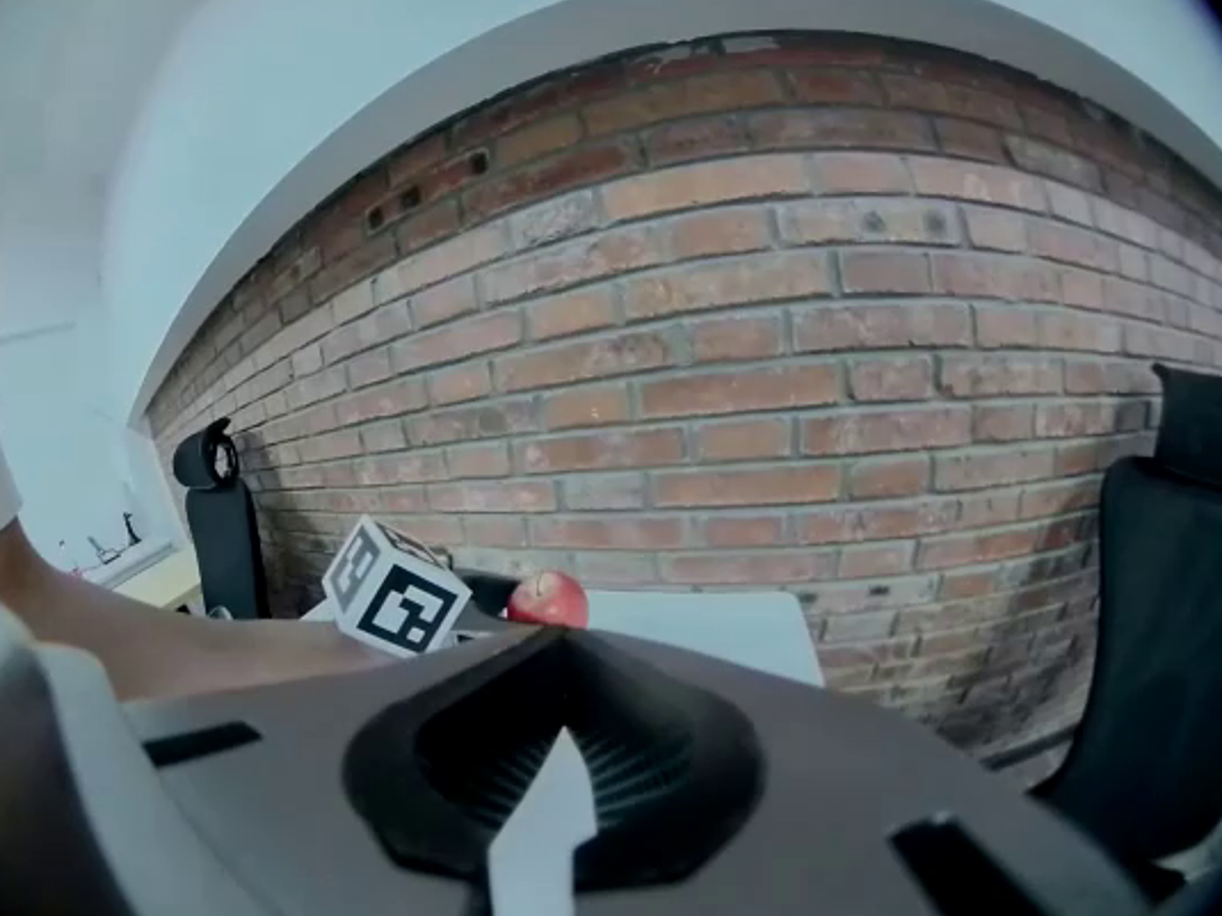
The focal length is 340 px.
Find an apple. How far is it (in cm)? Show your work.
Position in the image: (549, 601)
Opposite edges: (509, 594), (589, 601)
Span in the image = √((589 − 509)² + (601 − 594)²) = 80 px
True span ≈ 7.5 cm
Distance = focal length × true span / span in the image = 340 × 7.5 / 80 = 31.9 cm
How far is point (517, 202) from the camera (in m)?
0.353
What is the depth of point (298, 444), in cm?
60.3
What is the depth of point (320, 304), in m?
0.480
